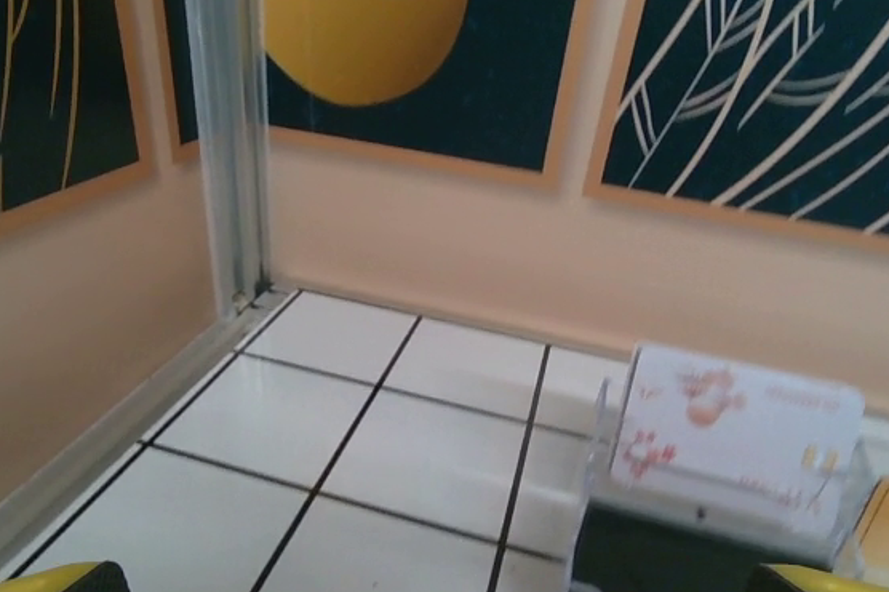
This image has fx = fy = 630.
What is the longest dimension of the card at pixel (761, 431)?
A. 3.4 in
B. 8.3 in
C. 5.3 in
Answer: A.
